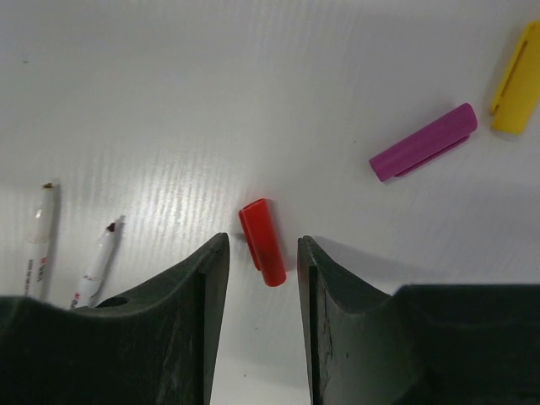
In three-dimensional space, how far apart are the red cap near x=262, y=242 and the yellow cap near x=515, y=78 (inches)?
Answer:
4.6
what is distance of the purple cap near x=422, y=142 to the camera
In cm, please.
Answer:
12.9
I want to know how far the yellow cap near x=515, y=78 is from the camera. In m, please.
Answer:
0.121
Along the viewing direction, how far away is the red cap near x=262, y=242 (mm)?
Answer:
150
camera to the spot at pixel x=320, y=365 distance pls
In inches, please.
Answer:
2.9
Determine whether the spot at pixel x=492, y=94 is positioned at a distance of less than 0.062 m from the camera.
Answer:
nope
